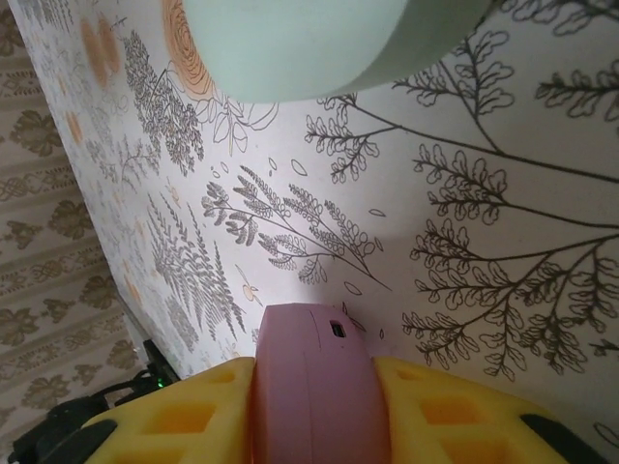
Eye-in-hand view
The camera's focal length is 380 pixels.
claw tip to the charging case located at column 314, row 387 distance	2.0 cm
